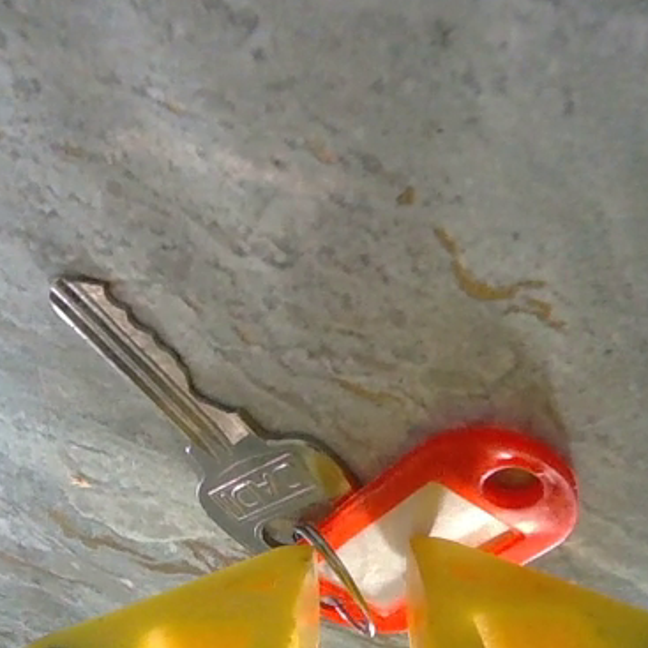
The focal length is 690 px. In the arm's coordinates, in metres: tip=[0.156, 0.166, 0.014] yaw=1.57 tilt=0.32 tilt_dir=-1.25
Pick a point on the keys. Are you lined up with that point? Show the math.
Keys: pixel (468, 498)
Spot straight below the gripper: (368, 559)
Offset right in the picture ≈ 0.013 m
Offset up in the picture ≈ 0.015 m
Picture right, in the arm's axes = (cos(yaw), sin(yaw)) = (cos(1.57), sin(1.57)) = (0.001, 1.000)
Picture up, in the arm's axes = (-sin(yaw), cos(yaw)) = (-1.000, 0.001)
Move = offset right × picture right + offset up × picture up = 0.013 × (0.001, 1.000) + 0.015 × (-1.000, 0.001) = (-0.015, 0.013) m
New position = tip + move = (0.156, 0.166) + (-0.015, 0.013) = (0.141, 0.179) m
Length of the move = √((-0.015)² + 0.013²) = 0.01985 m
Lined up (within 0.02 m)? 0.01985 < 0.02, so yes
